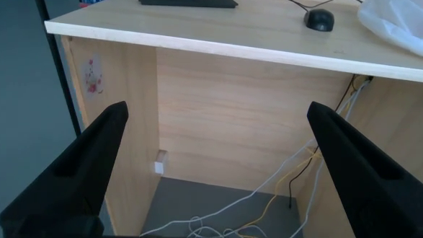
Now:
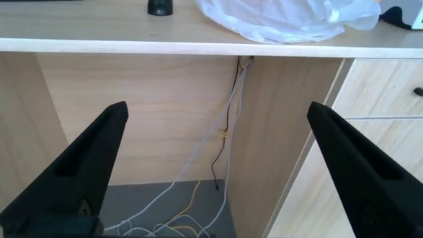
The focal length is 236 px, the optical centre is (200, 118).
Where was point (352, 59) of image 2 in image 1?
out of view
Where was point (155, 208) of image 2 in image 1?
[226, 213]
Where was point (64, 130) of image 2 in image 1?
[159, 123]
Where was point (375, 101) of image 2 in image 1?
out of view
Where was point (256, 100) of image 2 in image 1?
[370, 125]
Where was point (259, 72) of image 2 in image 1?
[380, 96]
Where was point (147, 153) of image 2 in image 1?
[227, 158]
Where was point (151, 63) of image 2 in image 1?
[258, 72]
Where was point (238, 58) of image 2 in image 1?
[353, 76]
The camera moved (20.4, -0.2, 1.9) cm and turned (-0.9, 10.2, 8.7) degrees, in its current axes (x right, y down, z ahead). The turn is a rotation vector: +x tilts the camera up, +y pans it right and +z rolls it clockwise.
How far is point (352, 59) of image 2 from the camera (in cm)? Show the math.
In image 1: out of view, so can't triangulate
Estimated depth ~ 40.1 cm
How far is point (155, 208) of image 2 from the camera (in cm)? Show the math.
In image 1: (226, 213)
Lens distortion: small
With the camera's turn undone = (226, 213) rotated by (0.9, -10.2, -8.7) degrees = (198, 206)
Shift in x = 198 - 155 = 43 px
Pixels from centre = 198 - 200 = -2 px
Depth = (focal length * move right - pixels from centre * move ahead) / shift = (236 * 20.4 - (-2) * 1.9) / 43 = (4814.4 - (-3.8)) / 43 = 4818.2 / 43 = 112.1 cm
